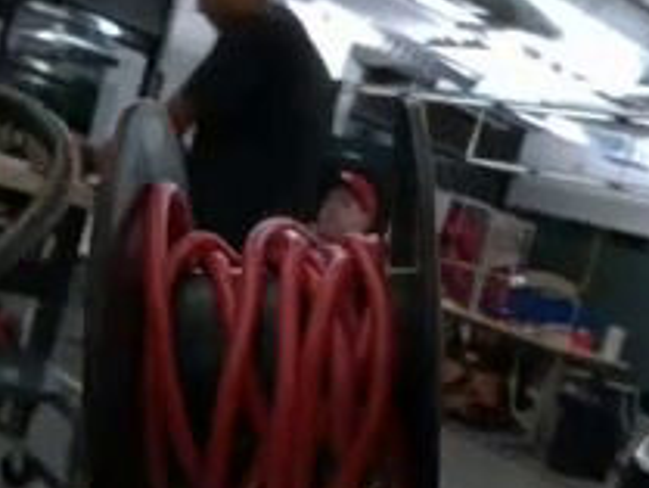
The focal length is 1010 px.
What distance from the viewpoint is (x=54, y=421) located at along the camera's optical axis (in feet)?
10.091

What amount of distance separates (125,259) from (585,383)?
17.823 feet

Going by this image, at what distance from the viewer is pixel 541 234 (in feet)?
18.328

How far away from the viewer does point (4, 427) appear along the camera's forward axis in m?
3.182

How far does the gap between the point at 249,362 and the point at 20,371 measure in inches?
124.14

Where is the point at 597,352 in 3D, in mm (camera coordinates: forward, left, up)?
(5323, -1451, -585)

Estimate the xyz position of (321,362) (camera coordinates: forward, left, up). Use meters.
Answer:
(0.110, 0.000, -0.013)

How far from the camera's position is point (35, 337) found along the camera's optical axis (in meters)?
3.313

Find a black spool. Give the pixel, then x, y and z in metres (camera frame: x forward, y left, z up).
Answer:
(256, 371), at (0.113, 0.008, -0.015)

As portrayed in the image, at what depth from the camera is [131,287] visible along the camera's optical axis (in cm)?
11.2

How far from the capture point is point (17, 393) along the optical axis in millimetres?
3072

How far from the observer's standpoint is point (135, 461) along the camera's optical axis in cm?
11.1

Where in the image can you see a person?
[256,91]

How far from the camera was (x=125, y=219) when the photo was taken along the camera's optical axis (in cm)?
11.3
